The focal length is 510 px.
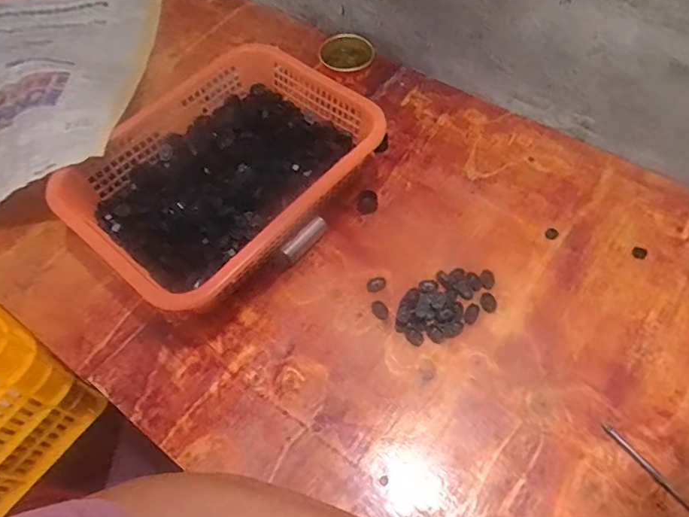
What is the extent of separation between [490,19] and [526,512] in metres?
0.564

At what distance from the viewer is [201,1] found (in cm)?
86.3

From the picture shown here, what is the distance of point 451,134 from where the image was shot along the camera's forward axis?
0.692m

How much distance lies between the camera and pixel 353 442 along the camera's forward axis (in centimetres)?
48.6

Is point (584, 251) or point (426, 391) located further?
point (584, 251)

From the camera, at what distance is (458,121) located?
2.317 ft

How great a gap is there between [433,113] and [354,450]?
0.462 meters

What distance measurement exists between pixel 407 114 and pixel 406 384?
379 millimetres

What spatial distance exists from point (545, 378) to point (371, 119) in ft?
1.111

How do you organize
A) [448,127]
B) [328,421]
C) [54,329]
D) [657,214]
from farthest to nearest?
[448,127] > [657,214] > [54,329] > [328,421]

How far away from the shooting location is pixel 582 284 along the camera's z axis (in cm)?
56.5

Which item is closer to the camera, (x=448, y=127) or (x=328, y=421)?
(x=328, y=421)

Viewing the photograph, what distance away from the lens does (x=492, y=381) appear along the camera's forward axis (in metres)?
0.513

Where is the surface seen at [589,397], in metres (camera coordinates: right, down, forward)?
(0.240, 0.137, 0.499)

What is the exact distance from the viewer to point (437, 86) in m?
0.748

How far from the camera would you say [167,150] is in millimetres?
649

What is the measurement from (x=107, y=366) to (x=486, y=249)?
43.8cm

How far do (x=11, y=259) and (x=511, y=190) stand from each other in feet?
1.960

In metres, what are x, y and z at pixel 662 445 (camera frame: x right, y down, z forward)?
(0.297, 0.175, 0.475)

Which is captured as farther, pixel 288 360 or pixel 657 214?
pixel 657 214

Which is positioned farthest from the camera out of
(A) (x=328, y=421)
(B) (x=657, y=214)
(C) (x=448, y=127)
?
(C) (x=448, y=127)

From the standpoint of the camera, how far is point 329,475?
47.4 cm

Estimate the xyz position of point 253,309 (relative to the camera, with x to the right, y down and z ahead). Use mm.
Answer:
(-103, 58, 573)
